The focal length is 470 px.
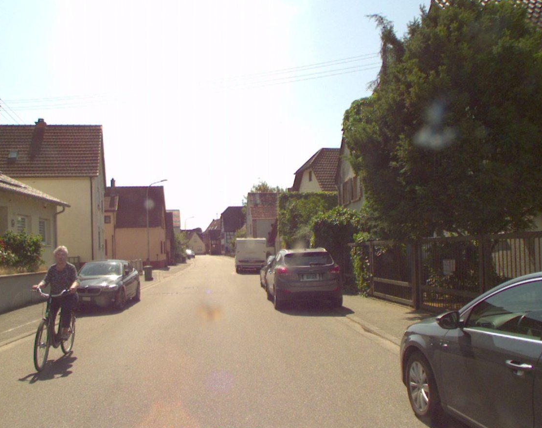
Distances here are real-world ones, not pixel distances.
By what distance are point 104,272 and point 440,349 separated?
567 inches

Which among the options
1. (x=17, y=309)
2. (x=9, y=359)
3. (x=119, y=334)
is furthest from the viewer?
(x=17, y=309)

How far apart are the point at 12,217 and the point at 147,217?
77.0 ft

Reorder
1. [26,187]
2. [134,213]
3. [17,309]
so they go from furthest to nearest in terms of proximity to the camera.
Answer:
[134,213] > [26,187] > [17,309]

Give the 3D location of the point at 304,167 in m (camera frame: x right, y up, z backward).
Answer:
(2.44, 3.78, -40.97)

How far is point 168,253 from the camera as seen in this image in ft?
192

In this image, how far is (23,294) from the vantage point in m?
13.8

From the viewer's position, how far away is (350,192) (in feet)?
86.3

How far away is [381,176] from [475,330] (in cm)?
729

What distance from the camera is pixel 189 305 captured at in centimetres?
1399

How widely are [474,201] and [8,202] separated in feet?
55.1

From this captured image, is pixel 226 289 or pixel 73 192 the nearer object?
pixel 226 289

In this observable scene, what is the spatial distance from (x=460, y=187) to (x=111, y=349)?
7242mm

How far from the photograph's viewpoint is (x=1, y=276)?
12308 mm

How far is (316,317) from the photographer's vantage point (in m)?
11.3

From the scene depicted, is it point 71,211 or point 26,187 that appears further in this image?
point 71,211

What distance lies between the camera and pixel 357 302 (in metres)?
14.1

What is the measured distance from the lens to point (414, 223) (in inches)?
424

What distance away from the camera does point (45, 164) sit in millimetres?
28798

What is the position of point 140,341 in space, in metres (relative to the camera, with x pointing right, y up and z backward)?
(-2.39, -2.27, -8.12)

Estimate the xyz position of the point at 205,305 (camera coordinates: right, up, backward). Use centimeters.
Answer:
(-208, -276, -1406)

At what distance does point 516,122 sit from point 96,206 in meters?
25.1

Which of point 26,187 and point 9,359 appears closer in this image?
point 9,359
